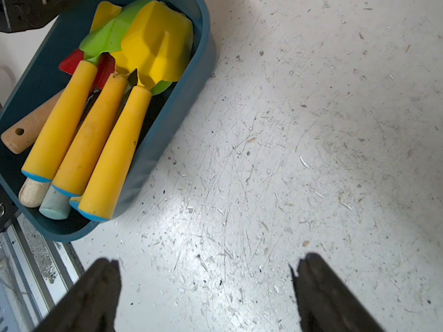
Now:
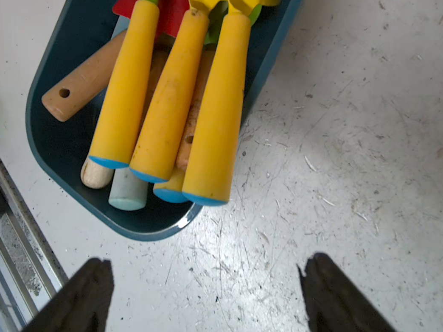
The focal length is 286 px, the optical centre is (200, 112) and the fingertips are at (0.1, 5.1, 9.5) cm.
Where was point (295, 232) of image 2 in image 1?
[291, 220]
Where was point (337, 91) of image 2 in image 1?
[327, 103]
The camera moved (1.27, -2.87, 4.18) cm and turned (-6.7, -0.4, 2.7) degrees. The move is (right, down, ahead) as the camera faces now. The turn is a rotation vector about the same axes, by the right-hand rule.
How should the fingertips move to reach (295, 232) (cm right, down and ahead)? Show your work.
Match in image 1: (291, 220)
Lens distortion: small
With the camera's turn undone = (291, 220) rotated by (6.7, 0.4, -2.7) degrees = (294, 179)
Disparity in y = 179 - 232 = -53 px
Pixels from centre = 179 - 112 = 67 px
Depth = (focal length × move down - pixels from centre × move ahead) / disparity = (286 × (-2.87) - 67 × 4.18) / (-53) = (-820.82 - 280.06) / (-53) = -1100.88 / (-53) = 20.8 cm
Right of the camera ≈ 6.9 cm
Down from the camera ≈ 8.2 cm
From the fingertips = (right, down, depth) - fingertips = (6.9, 8.2, 20.8) - (0.1, 5.1, 9.5) = (6.8, 3.1, 11.3) cm
Is that point where the fingertips would close? no
